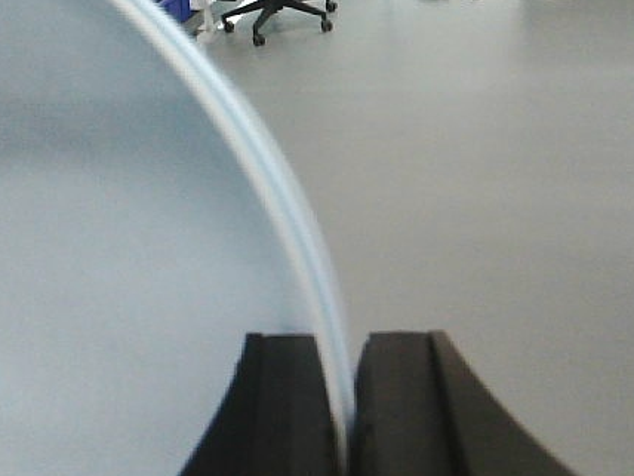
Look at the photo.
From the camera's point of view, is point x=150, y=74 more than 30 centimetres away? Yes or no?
No.

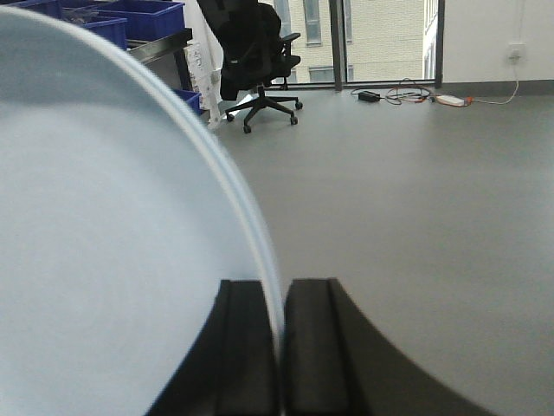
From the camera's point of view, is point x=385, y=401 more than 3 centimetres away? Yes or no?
Yes.

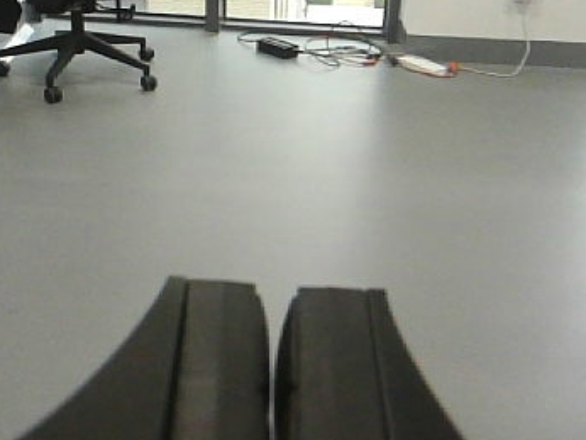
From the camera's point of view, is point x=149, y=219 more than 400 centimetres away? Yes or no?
No.

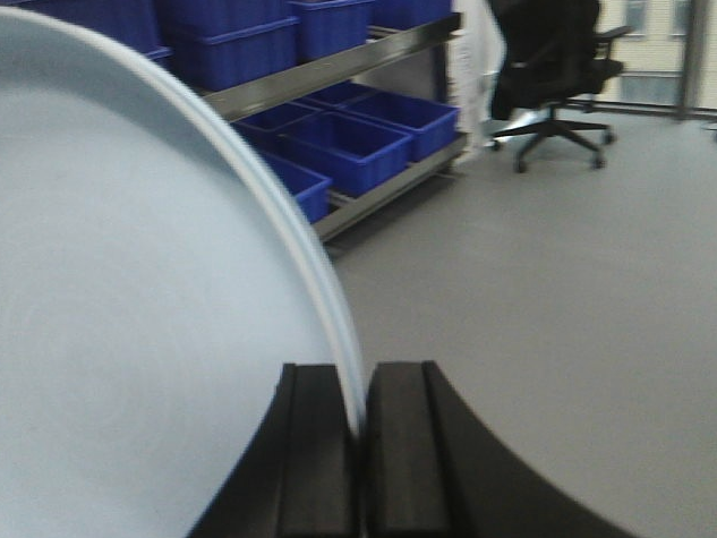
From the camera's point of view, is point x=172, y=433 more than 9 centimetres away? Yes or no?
Yes.

